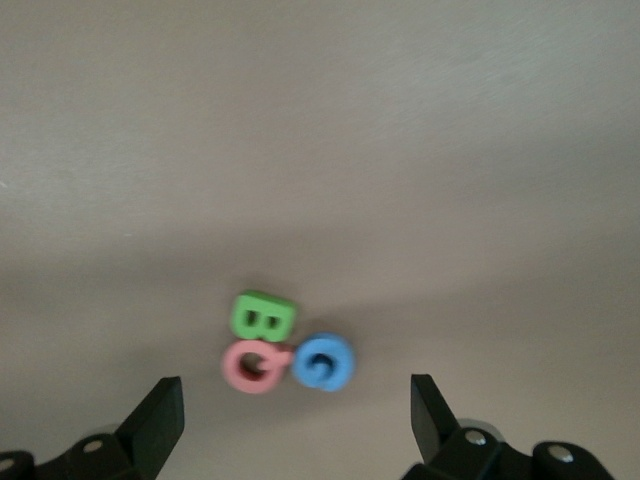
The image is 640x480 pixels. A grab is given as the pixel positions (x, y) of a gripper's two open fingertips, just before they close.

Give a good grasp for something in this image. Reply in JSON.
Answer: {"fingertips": [[213, 332], [370, 363]]}

